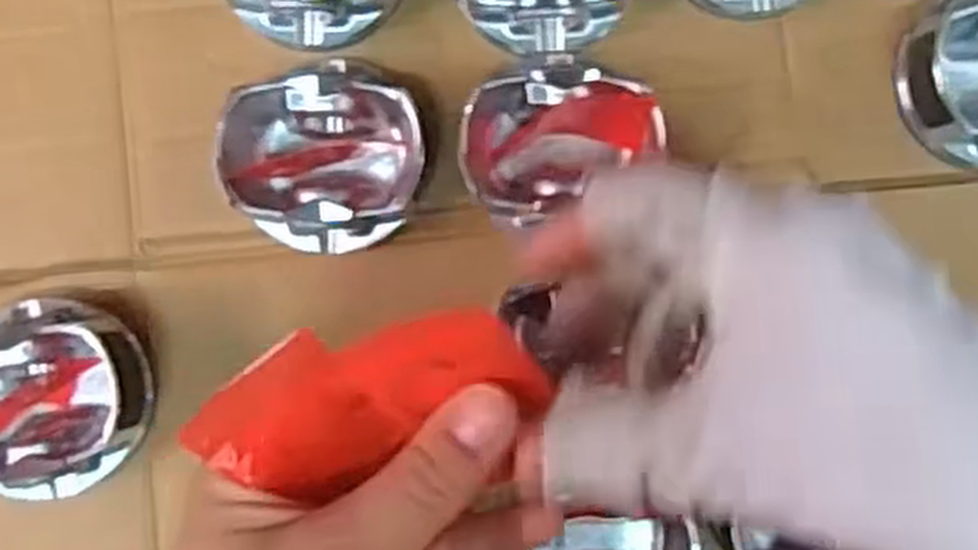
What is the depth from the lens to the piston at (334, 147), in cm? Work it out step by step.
Edges: (214, 158), (428, 158)
Actual span parallel to the image plane ≈ 7.9 cm
Apparent span = 428 - 214 = 214 px
Focal length ≈ 1050 px
Distance = focal length × actual span / apparent span = 1050 × 7.9 / 214 = 38.8 cm
